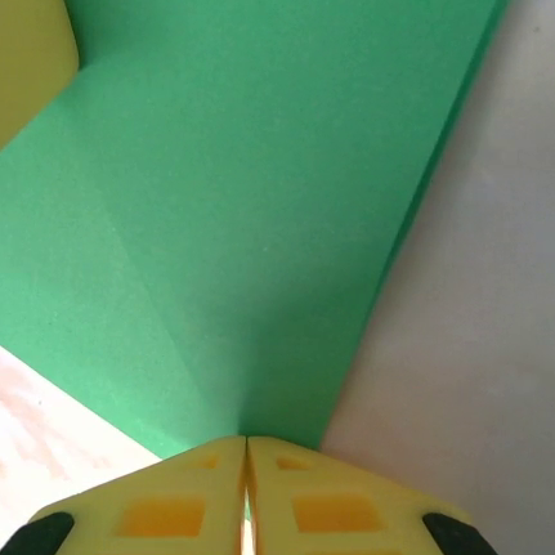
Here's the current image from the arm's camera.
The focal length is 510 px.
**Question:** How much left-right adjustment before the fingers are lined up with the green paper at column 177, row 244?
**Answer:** 1.2cm left.

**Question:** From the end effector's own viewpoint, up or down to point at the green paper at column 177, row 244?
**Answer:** Up.

